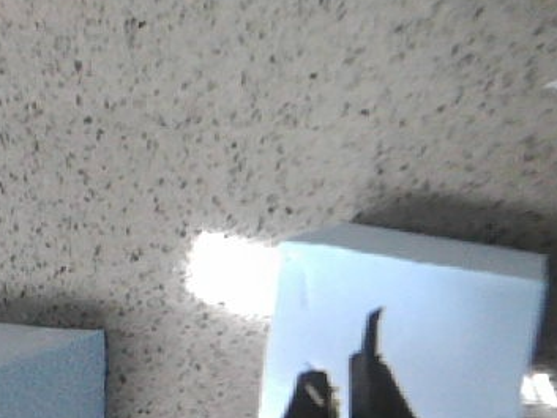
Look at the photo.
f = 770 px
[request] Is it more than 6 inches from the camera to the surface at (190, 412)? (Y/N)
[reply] Y.
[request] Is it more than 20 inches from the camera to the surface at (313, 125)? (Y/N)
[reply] N.
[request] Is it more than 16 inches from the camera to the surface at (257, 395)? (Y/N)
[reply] N.
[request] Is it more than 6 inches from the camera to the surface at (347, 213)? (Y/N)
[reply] Y.
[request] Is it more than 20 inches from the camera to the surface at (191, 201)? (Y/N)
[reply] N.
